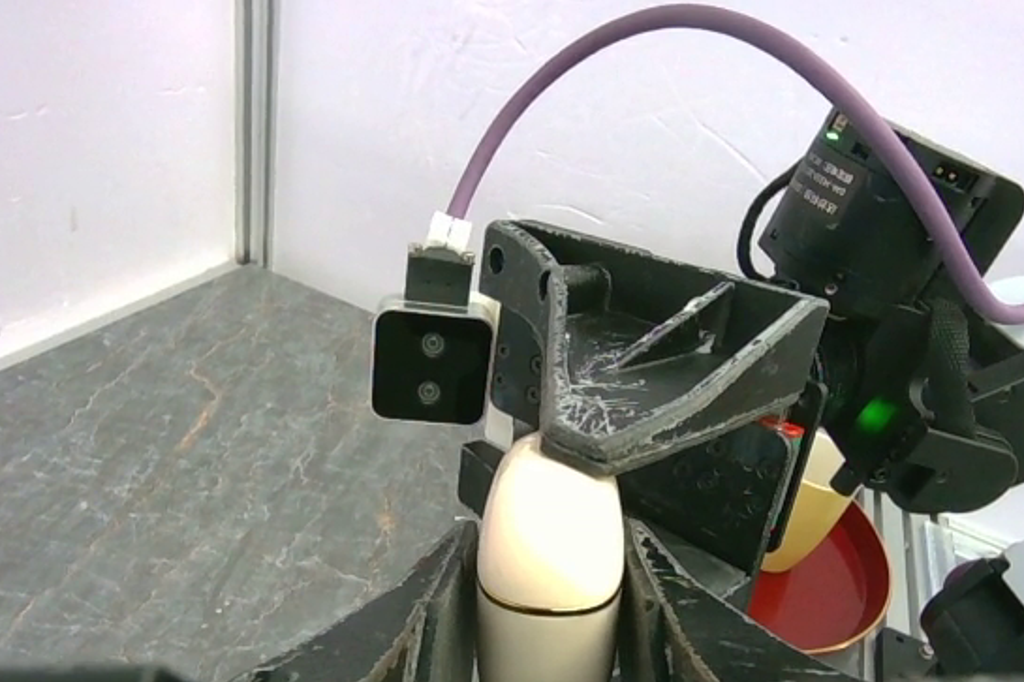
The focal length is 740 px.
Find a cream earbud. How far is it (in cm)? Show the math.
Location: (551, 540)
Endpoints: (480, 586), (619, 586)
Apparent span = 619 - 480 = 139 px
Real span ≈ 2.2 cm
Depth = focal length * real span / apparent span = 740 * 2.2 / 139 = 11.7 cm
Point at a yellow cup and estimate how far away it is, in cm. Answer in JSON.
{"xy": [818, 510], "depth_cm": 55.6}
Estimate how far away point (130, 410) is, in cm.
57.8
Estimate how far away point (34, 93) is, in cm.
55.4
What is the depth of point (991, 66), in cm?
55.1
